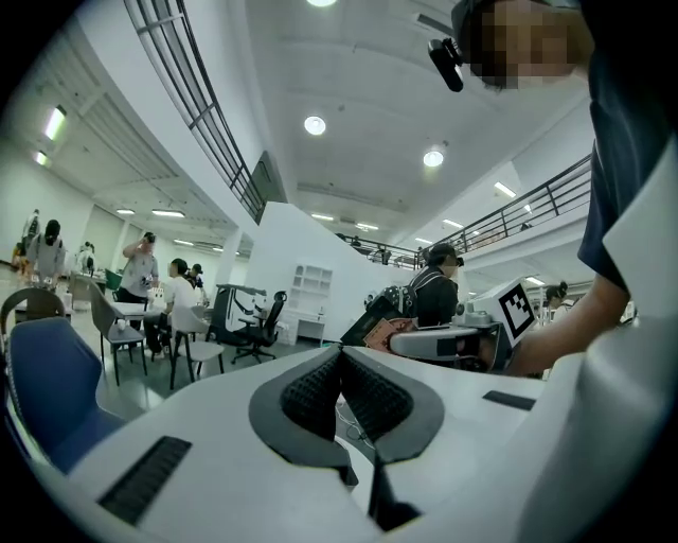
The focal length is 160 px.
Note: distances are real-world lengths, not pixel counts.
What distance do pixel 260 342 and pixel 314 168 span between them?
6311 mm

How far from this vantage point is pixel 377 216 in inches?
325.07

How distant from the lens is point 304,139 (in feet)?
14.661

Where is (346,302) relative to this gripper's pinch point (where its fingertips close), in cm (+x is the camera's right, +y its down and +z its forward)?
(20.6, 89.5, 454.6)

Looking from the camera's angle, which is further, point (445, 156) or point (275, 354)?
point (445, 156)

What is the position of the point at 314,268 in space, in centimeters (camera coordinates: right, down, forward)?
(-73.4, -5.0, 456.7)

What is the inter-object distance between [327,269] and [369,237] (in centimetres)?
626.2

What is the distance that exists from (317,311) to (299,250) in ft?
5.972

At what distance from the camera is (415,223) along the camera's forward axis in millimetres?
7618

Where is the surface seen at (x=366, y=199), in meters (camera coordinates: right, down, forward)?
(1.245, -3.347, 7.182)

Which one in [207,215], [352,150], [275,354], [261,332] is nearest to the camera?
[261,332]

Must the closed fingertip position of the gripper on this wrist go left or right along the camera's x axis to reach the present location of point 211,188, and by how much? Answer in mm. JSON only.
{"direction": "left", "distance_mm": 2278}

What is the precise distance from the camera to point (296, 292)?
170.45 inches

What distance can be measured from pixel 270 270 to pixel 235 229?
4.768 feet

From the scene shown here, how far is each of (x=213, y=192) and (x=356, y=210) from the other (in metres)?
6.828

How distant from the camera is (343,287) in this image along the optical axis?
15.460ft

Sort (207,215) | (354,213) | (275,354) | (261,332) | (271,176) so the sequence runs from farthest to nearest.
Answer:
(354,213)
(271,176)
(207,215)
(275,354)
(261,332)

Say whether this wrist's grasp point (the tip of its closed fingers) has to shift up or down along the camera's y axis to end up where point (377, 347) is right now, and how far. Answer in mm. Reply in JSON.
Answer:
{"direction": "down", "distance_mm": 48}

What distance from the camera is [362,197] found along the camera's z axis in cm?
709.4

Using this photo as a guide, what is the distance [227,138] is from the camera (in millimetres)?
2345

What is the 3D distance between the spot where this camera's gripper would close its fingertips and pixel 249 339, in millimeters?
2640

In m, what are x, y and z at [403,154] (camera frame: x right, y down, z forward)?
(2.114, -3.883, 4.473)

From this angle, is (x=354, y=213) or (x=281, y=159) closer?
(x=281, y=159)

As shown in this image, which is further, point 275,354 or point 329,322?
point 329,322

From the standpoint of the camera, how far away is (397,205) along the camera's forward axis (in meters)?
7.035

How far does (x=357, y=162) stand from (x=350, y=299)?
4.855m

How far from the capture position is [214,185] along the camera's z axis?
7.407 feet
